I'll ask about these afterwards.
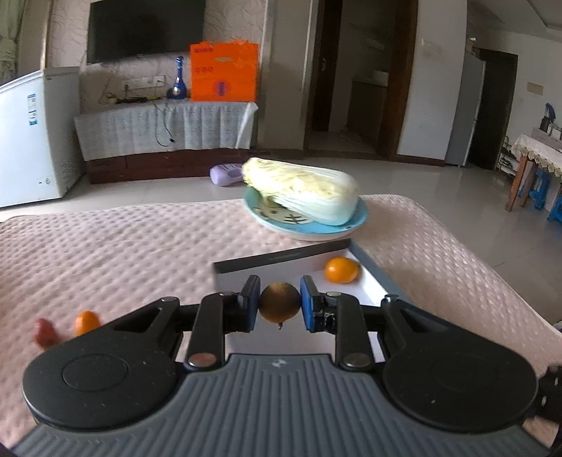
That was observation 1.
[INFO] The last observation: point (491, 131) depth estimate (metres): 2.678
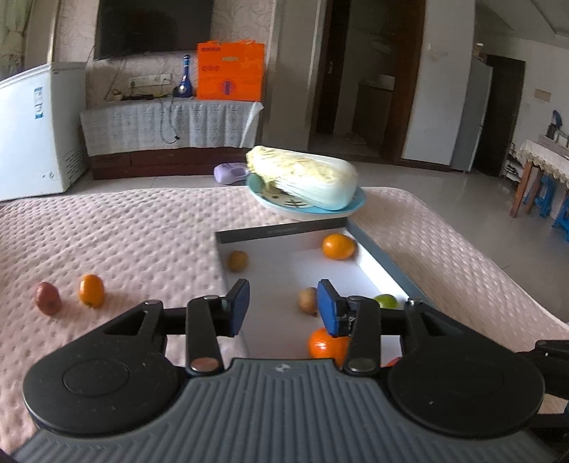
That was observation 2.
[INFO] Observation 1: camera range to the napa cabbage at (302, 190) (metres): 0.392
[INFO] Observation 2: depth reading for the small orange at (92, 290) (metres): 0.209
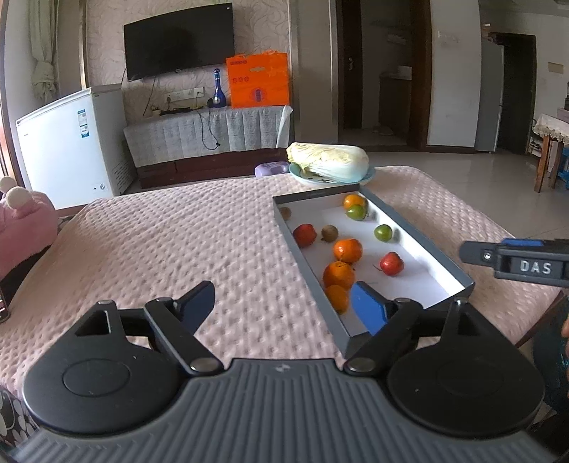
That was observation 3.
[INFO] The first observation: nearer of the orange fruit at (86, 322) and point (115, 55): orange fruit at (86, 322)
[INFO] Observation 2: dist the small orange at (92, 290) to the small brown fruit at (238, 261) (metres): 0.164
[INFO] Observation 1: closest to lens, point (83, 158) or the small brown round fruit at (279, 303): small brown round fruit at (279, 303)
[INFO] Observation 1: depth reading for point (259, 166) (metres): 0.434
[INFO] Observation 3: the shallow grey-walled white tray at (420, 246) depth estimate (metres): 0.346
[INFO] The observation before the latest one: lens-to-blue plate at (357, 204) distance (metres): 0.422
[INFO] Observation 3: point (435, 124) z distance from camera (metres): 2.353
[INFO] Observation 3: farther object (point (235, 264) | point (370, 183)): point (370, 183)
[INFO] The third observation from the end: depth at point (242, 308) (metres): 0.107
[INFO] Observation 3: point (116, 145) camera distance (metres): 1.662
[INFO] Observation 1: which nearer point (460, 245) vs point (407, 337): point (407, 337)
